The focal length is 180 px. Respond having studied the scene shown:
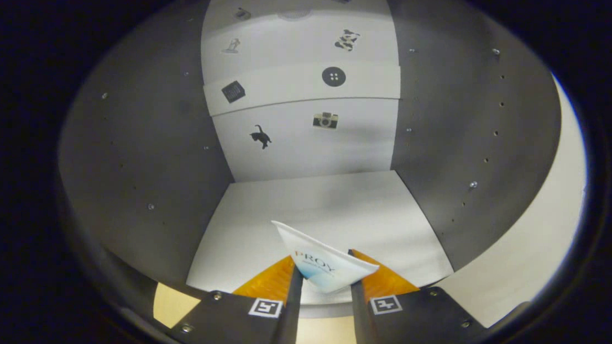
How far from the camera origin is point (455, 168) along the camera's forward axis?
0.150 meters

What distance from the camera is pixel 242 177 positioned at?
37.7 cm

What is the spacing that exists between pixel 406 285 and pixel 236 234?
0.229m

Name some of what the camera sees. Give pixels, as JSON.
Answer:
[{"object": "white tube", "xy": [324, 262]}]

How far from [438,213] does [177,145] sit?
1.223 feet

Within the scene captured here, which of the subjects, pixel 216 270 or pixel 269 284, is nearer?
pixel 269 284

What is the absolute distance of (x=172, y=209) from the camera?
0.606ft

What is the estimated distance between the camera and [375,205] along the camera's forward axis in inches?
10.22

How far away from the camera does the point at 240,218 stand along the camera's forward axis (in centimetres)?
26.5

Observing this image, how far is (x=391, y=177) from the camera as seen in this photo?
0.317 metres

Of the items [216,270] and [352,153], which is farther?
[352,153]

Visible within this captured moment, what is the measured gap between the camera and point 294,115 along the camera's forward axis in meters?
0.309

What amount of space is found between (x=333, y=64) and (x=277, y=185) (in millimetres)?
271

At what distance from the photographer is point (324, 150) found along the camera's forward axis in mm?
342

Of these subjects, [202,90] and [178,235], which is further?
[202,90]

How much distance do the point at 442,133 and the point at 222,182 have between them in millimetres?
374

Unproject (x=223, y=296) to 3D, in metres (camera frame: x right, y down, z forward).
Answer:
(-0.046, 0.072, 0.064)

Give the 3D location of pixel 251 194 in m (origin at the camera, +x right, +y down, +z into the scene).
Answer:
(-0.100, 0.046, 0.319)
